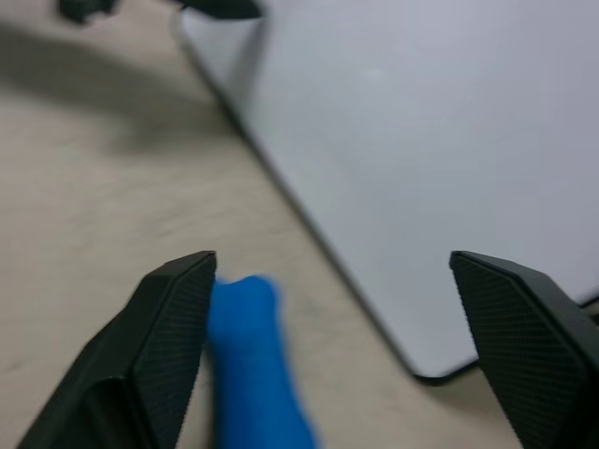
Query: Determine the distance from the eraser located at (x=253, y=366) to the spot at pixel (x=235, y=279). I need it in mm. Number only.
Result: 54
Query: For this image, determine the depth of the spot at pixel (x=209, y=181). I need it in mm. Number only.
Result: 220
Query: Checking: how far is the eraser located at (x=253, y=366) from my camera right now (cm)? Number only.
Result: 13.8
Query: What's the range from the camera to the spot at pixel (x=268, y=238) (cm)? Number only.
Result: 21.2
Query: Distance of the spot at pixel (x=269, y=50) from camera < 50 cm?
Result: yes
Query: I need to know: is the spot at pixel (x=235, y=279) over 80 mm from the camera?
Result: yes
